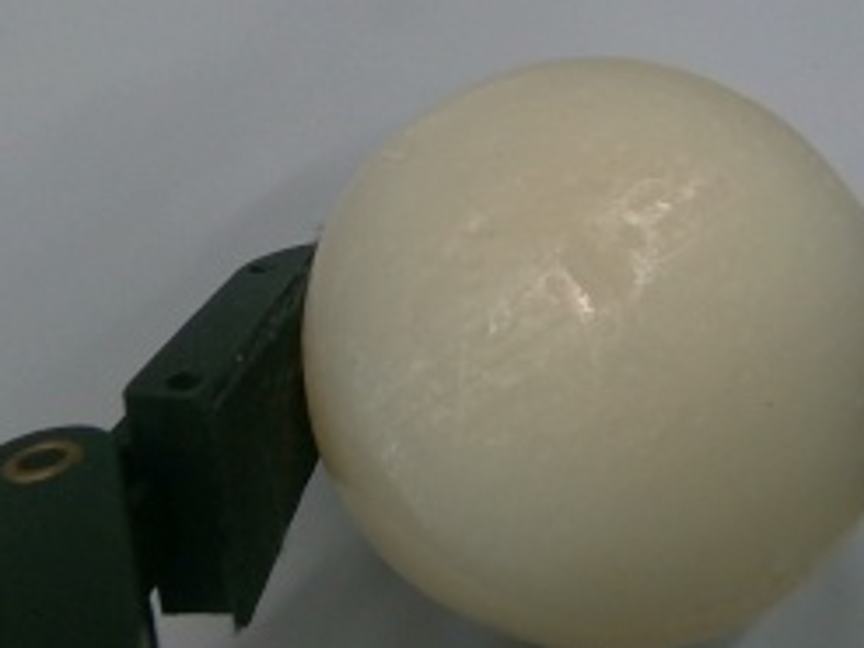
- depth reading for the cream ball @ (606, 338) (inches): 3
